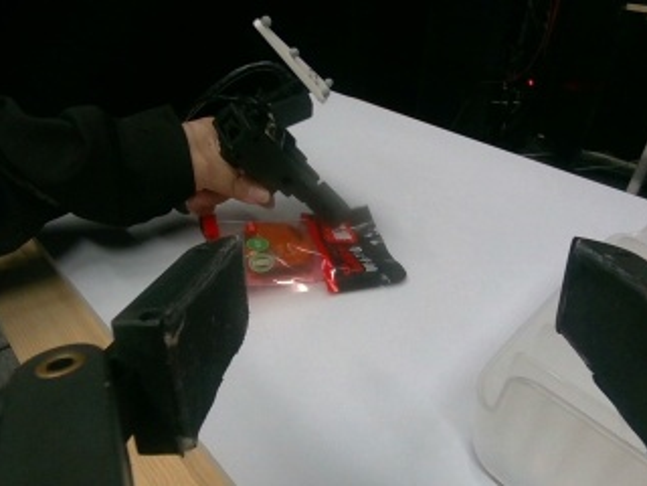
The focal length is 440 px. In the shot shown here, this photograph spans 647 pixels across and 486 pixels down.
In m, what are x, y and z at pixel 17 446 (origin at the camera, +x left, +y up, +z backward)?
(0.034, -0.023, -0.052)

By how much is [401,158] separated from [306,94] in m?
0.236

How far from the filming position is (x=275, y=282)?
1.132ft

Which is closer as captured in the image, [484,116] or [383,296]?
[383,296]

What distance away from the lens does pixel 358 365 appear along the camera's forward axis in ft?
0.943

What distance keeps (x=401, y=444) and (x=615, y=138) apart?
218.9 cm

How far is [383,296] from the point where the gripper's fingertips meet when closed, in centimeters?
23.3

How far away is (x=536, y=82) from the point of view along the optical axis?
6.318ft

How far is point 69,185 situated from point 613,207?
50.3 centimetres

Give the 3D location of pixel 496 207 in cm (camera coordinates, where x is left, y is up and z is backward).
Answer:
(-18.2, 3.7, -44.9)

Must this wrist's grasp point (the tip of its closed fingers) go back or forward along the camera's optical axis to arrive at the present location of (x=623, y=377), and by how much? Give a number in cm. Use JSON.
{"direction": "back", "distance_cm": 3.7}

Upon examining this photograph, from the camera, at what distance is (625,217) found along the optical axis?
0.432 meters

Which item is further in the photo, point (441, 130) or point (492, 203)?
point (441, 130)

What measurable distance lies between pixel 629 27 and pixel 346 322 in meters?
2.030

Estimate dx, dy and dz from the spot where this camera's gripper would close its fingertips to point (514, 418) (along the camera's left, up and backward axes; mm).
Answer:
(-64, -68, -70)

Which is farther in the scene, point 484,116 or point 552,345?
point 484,116

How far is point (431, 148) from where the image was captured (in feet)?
1.867

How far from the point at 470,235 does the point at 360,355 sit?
0.592ft

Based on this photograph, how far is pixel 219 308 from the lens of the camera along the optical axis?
8.4cm

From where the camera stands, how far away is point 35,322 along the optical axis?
350 mm

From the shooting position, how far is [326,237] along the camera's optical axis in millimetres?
383

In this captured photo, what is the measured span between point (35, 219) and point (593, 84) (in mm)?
2165

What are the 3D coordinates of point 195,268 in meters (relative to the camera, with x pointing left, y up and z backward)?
(0.023, -0.005, -0.083)

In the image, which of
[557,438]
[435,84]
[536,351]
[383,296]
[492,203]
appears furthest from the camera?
[435,84]

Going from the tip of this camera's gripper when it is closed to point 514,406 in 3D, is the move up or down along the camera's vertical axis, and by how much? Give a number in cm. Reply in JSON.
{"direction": "down", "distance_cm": 6.2}

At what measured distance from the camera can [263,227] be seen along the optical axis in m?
0.377

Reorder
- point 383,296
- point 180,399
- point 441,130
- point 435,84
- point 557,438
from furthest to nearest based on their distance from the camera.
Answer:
point 435,84 > point 441,130 > point 383,296 > point 557,438 > point 180,399
